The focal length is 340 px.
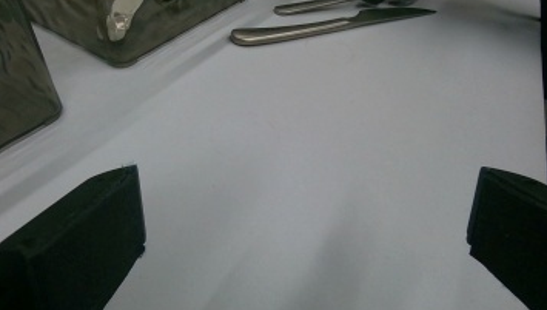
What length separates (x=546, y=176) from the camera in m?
0.21

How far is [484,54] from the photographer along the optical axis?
0.30 metres

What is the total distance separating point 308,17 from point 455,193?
0.636ft

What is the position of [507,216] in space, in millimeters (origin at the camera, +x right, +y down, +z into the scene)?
(54, 14, 75)

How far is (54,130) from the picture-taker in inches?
6.89

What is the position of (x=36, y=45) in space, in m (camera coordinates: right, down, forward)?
(-0.109, -0.050, 0.153)

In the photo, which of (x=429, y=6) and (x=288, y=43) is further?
(x=429, y=6)

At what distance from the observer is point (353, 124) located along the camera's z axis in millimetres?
215

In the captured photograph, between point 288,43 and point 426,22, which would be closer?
point 288,43

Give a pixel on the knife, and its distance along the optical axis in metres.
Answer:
[327,25], 0.282 metres

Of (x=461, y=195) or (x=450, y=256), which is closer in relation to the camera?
(x=450, y=256)

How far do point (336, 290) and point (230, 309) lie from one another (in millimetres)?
46

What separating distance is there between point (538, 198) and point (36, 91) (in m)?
0.20

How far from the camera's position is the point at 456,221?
0.582 ft

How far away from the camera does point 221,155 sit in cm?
18.1

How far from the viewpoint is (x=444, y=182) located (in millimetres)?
194

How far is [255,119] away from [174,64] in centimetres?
7.2

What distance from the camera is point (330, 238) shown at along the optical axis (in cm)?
15.9
